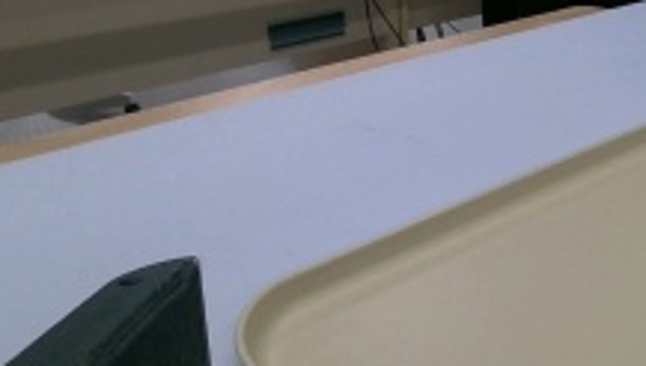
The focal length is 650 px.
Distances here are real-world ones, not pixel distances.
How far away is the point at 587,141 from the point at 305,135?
0.545ft

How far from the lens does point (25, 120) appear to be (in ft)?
4.46

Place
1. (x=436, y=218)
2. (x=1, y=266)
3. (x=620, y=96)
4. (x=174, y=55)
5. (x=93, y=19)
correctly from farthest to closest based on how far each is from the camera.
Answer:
(x=174, y=55)
(x=93, y=19)
(x=620, y=96)
(x=1, y=266)
(x=436, y=218)

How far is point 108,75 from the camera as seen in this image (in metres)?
1.40

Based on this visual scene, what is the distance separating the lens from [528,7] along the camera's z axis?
4.666 feet

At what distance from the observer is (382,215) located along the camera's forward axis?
0.30 meters

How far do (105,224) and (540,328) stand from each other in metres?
0.21

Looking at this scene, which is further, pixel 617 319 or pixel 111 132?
pixel 111 132

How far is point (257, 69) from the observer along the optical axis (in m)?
1.53

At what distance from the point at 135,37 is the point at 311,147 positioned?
1.11 metres

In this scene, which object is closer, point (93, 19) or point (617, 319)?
point (617, 319)

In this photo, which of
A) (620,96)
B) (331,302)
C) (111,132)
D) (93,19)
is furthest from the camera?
(93,19)

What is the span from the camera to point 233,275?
0.27 meters

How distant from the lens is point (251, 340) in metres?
0.22

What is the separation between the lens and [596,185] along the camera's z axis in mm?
304

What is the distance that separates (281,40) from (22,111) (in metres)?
0.55

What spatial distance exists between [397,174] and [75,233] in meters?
0.16

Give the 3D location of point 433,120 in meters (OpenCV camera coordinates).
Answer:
(0.070, -0.039, 0.405)

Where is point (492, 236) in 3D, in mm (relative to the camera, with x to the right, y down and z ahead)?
(74, 23, 272)

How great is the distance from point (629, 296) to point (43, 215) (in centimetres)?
27.4

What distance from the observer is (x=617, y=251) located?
25.2cm

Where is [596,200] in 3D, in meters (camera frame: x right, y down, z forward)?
(0.129, 0.008, 0.290)

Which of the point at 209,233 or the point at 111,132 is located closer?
the point at 209,233
